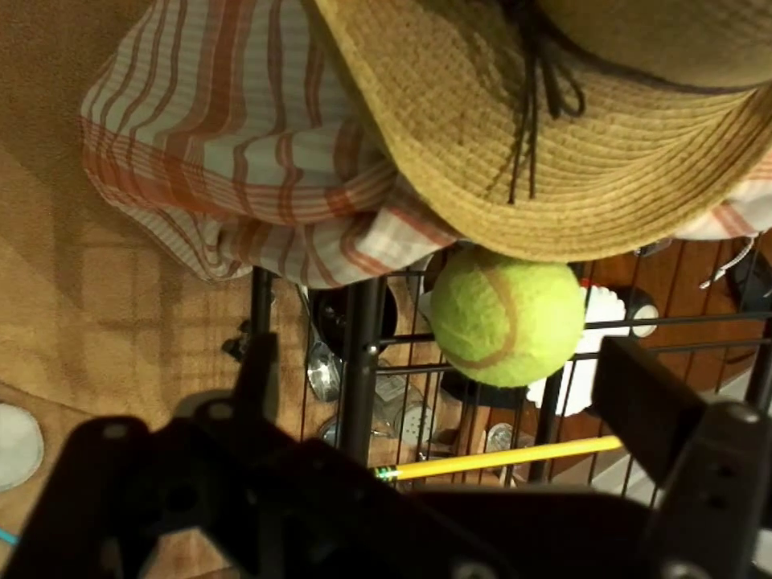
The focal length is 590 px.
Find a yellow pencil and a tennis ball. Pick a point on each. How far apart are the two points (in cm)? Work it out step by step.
Yellow pencil: at (546, 449), depth ~ 32.0 cm
Tennis ball: at (507, 302), depth ~ 22.9 cm
Difference in the image plane ~ 9.5 cm
Depth difference = 32.0 - 22.9 = 9.1 cm
Total distance = sqrt(difference in the image plane**2 + depth difference**2) = sqrt(9.5**2 + 9.1**2) = 13.2 cm
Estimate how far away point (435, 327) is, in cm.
25.4
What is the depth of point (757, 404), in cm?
38.1
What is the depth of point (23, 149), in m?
0.472
